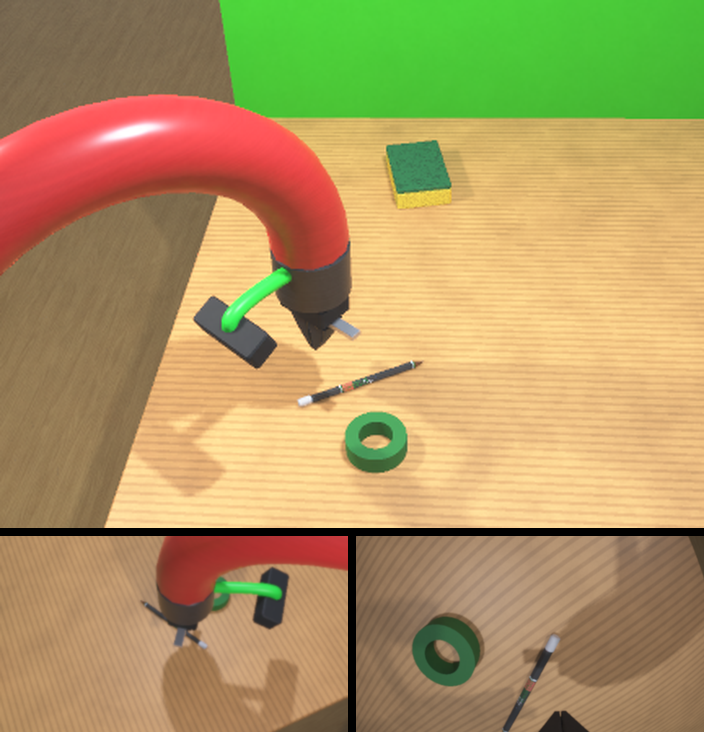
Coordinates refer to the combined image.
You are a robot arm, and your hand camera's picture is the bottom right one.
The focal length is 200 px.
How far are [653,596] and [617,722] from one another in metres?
0.15

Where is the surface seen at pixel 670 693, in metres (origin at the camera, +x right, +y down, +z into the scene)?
(0.167, 0.071, 0.192)

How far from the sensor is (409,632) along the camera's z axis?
16.5 centimetres

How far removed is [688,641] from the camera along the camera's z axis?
165mm

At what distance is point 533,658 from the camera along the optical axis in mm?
173

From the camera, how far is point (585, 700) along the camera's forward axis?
19.2 centimetres

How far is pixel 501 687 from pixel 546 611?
3.31 inches

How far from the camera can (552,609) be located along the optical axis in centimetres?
15.6

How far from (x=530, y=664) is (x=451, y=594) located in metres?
0.09

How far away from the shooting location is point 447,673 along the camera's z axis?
0.16m

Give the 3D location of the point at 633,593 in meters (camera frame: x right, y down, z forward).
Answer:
(0.084, -0.034, 0.149)

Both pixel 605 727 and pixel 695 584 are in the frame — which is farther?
pixel 605 727

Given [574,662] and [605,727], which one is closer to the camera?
[574,662]

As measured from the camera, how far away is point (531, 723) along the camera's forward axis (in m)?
0.20

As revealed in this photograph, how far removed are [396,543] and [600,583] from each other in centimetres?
17.2

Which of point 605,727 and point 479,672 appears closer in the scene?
point 479,672

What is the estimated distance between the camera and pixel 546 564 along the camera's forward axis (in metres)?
0.14
